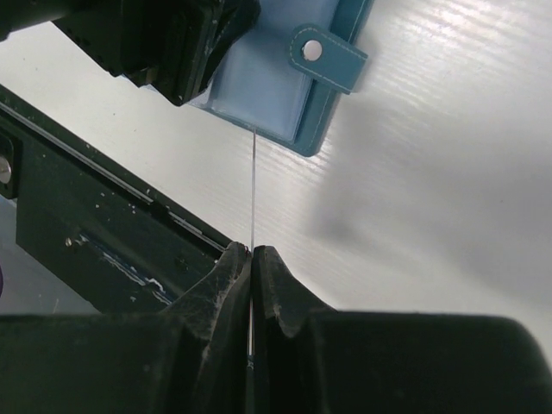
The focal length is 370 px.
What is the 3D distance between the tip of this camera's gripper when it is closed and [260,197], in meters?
0.101

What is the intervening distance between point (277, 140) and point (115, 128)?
147 mm

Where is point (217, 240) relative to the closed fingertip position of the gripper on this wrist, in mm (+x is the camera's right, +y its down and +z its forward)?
(-34, 7, 126)

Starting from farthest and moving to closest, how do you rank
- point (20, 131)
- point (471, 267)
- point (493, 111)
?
point (20, 131) → point (471, 267) → point (493, 111)

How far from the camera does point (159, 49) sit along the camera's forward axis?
0.148 metres

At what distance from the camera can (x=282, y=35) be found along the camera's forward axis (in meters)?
0.201

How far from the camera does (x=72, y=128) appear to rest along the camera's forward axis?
31.2 cm

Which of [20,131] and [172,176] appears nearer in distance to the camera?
[172,176]

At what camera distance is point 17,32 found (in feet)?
1.020

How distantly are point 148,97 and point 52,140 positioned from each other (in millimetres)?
136

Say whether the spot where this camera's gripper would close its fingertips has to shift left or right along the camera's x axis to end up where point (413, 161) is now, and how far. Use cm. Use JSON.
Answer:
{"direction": "right", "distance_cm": 8.2}

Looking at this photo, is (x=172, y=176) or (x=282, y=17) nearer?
(x=282, y=17)

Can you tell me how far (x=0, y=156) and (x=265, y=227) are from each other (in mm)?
295

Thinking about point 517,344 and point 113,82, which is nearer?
point 517,344

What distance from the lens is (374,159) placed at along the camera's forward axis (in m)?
0.209

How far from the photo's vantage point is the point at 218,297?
0.288 feet

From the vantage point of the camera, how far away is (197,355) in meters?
0.041

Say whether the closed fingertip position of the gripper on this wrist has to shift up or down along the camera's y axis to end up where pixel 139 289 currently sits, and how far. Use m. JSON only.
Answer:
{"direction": "down", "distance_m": 0.056}

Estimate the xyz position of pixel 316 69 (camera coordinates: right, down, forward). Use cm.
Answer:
(1.9, -6.7, 18.2)

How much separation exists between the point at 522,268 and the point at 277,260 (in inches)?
5.63

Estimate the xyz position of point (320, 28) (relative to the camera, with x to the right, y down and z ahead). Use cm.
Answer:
(2.1, -8.4, 17.5)

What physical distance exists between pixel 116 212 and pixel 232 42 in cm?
18.9

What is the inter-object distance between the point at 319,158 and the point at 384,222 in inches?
2.08

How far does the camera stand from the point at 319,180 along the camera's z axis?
0.226 metres

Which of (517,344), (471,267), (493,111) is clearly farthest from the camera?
(471,267)

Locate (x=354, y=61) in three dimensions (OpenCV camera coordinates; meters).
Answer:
(0.038, -0.071, 0.183)

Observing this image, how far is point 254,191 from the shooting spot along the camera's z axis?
248 mm
